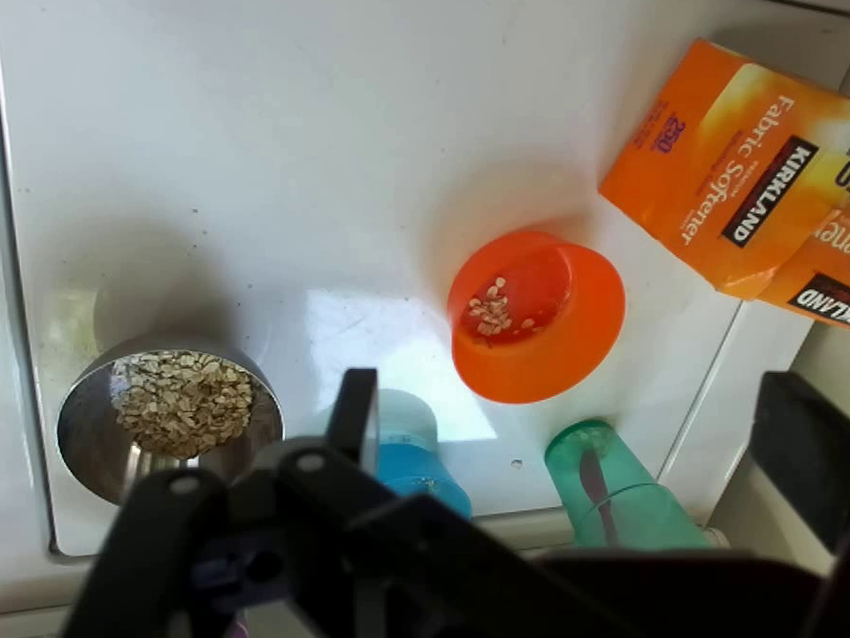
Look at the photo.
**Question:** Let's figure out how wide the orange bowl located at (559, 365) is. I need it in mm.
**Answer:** It measures about 113 mm.

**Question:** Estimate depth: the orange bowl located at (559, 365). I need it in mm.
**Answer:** The camera is 476 mm from the orange bowl located at (559, 365).

